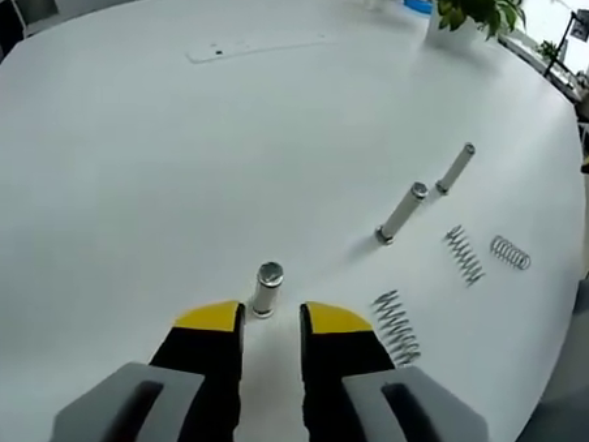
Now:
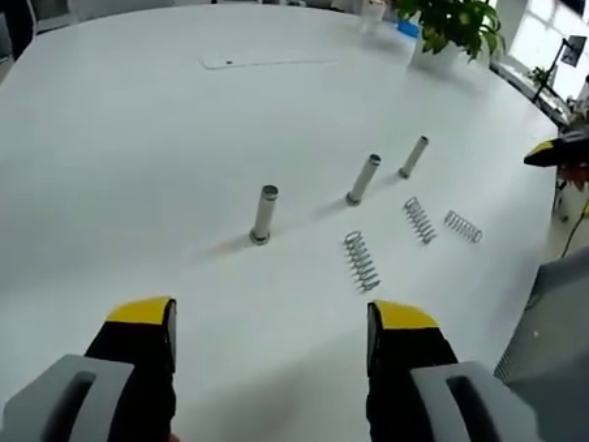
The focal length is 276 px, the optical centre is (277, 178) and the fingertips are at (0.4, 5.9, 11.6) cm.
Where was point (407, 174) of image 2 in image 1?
[446, 188]
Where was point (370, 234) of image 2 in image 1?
[408, 280]
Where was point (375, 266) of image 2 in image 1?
[413, 333]
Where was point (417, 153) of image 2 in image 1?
[461, 164]
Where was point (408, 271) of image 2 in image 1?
[452, 324]
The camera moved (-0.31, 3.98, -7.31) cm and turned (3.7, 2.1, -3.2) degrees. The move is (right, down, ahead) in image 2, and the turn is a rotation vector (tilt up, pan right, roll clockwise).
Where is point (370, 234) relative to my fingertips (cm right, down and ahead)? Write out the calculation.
Match in image 1: (408, 280)
Lens distortion: too large to triangulate
Depth by eye ≈ 25.0 cm
Right of the camera ≈ 8.9 cm
Down from the camera ≈ 5.3 cm
Offset = (right, down, depth) - fingertips = (8.9, 5.3, 25.0) - (0.4, 5.9, 11.6) = (8.5, -0.6, 13.4) cm
Between the fingers? no
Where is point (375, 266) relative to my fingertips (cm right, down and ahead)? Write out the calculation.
Match in image 1: (413, 333)
Lens distortion: too large to triangulate
Depth by eye ≈ 22.5 cm
Right of the camera ≈ 8.7 cm
Down from the camera ≈ 7.8 cm
Offset = (right, down, depth) - fingertips = (8.7, 7.8, 22.5) - (0.4, 5.9, 11.6) = (8.3, 1.9, 10.9) cm
Between the fingers? no
